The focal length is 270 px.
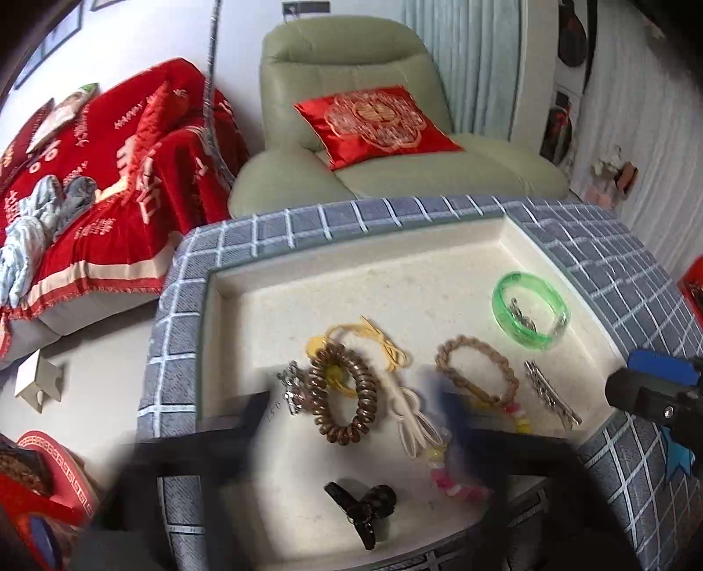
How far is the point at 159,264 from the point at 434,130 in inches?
35.65

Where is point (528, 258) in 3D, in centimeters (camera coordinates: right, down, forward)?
(17.3, -4.1, 22.8)

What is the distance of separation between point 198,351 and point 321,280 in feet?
0.38

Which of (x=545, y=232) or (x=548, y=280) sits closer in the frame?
(x=548, y=280)

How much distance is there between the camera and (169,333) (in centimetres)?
18.8

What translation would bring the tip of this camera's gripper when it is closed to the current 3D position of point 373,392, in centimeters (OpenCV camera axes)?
(1.1, 1.7, 1.7)

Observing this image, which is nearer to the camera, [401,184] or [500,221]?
[500,221]

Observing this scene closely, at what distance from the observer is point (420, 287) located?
21.8 centimetres

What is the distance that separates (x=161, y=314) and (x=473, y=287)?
0.28 meters

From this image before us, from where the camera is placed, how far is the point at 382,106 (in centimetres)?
69.5

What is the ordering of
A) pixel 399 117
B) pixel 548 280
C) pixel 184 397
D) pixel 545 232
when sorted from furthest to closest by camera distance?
1. pixel 399 117
2. pixel 545 232
3. pixel 548 280
4. pixel 184 397

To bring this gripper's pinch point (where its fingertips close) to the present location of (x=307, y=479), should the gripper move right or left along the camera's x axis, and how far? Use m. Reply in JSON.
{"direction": "left", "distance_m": 0.026}

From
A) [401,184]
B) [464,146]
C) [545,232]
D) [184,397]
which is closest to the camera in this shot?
[184,397]

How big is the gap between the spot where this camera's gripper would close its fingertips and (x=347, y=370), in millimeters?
35

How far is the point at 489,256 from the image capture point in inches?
9.71

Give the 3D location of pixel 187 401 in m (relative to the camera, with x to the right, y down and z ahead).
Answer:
(-0.118, 0.071, 0.156)

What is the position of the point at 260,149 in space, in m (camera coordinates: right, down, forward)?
(-0.501, -0.808, 1.223)

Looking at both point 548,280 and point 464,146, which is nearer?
point 548,280

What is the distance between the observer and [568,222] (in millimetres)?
308

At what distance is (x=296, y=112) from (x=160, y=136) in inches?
18.65

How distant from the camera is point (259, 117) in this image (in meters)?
1.09

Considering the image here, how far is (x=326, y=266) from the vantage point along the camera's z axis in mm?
225

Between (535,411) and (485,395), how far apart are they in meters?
0.04

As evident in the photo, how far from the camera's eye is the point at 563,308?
7.21 inches

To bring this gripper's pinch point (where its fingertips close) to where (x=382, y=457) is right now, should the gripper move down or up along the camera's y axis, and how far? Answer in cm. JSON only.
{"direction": "down", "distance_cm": 5.3}

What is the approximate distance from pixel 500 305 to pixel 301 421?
0.16 meters

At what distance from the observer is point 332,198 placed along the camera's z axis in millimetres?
491
